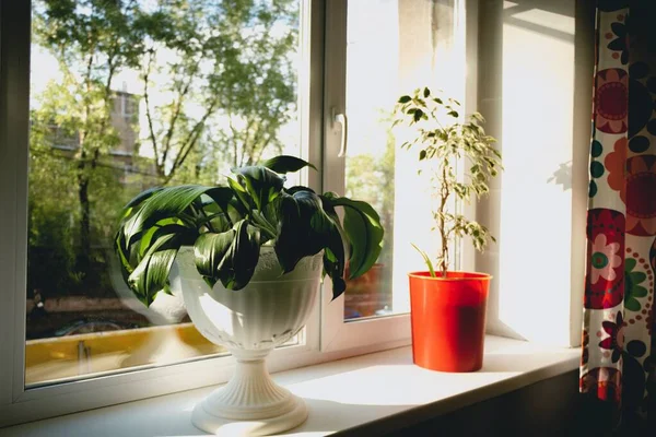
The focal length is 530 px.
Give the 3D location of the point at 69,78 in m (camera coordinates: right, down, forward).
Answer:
(-0.52, -0.28, 1.06)

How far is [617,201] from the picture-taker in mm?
1535

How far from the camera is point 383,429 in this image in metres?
1.08

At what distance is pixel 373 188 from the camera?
1653 mm

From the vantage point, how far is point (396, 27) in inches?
67.4

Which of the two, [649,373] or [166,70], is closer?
[166,70]

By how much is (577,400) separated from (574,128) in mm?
885

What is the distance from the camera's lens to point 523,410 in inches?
60.3

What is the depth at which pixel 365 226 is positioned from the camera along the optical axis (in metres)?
1.10

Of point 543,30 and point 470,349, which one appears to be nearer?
point 470,349

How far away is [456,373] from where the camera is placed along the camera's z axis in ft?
4.64

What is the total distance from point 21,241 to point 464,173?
1371 mm

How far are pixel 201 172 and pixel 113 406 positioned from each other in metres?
0.55

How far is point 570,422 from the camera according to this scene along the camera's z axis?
172 cm

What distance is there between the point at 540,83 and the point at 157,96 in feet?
4.08

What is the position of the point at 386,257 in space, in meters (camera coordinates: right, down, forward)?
(0.19, 0.13, 1.71)

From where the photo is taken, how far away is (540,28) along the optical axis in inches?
69.4

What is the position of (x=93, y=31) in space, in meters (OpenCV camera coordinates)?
(-0.48, -0.38, 1.08)

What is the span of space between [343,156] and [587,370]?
95cm

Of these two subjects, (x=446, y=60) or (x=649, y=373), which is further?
(x=446, y=60)

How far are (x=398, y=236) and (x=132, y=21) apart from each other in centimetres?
102

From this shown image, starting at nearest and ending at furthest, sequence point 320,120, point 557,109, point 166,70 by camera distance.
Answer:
point 166,70
point 320,120
point 557,109

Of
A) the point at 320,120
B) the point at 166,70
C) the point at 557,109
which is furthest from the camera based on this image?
the point at 557,109
